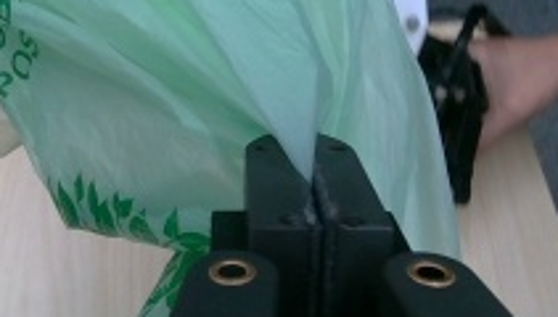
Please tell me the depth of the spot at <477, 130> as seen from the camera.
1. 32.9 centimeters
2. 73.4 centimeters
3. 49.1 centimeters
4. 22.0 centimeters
1.
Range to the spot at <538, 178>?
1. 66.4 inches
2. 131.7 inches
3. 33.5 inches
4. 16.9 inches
4.
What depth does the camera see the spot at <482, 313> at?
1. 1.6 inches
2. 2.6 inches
2.
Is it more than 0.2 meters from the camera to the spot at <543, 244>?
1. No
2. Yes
2.
